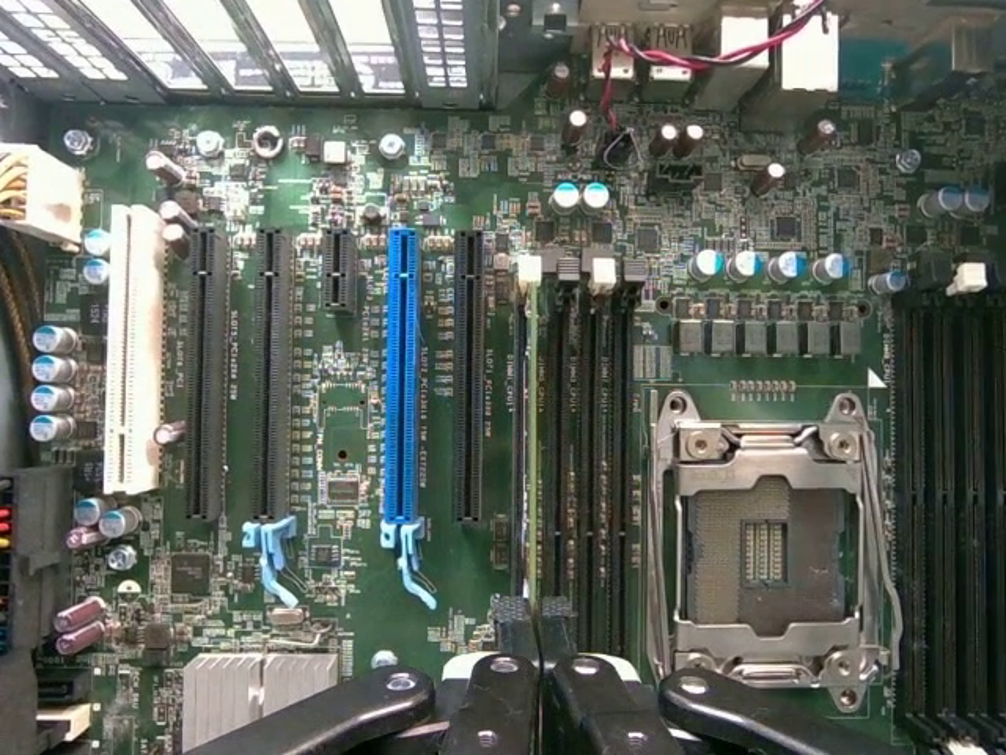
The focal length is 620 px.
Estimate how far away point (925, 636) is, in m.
0.198
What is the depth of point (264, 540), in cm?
18.1
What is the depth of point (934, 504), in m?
0.199
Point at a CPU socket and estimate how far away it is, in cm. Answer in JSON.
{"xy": [764, 543], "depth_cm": 19.6}
